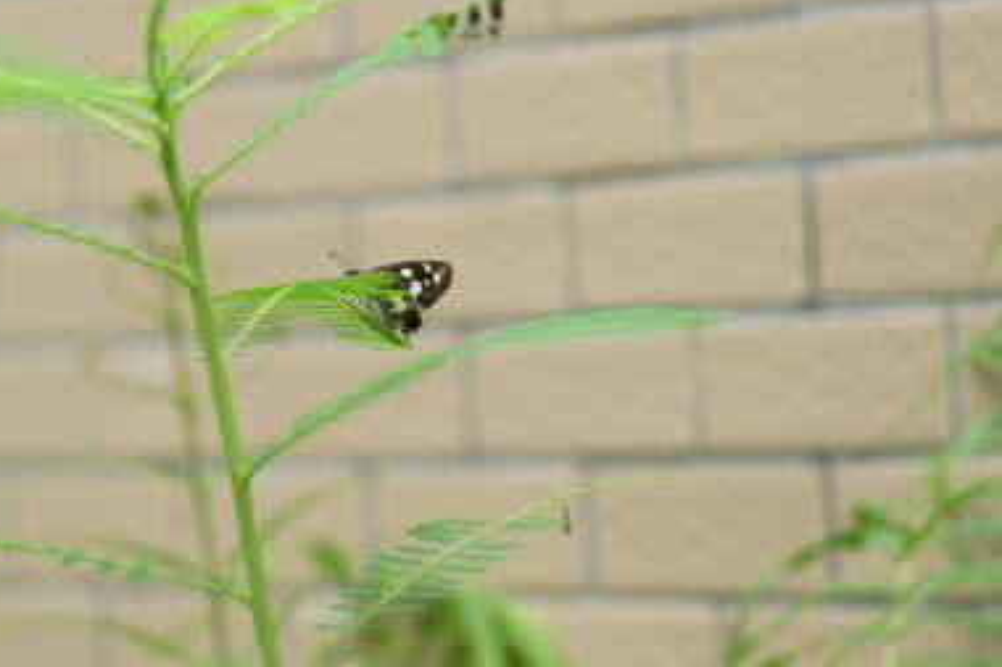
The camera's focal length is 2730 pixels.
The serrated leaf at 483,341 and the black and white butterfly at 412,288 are 3 centimeters apart.
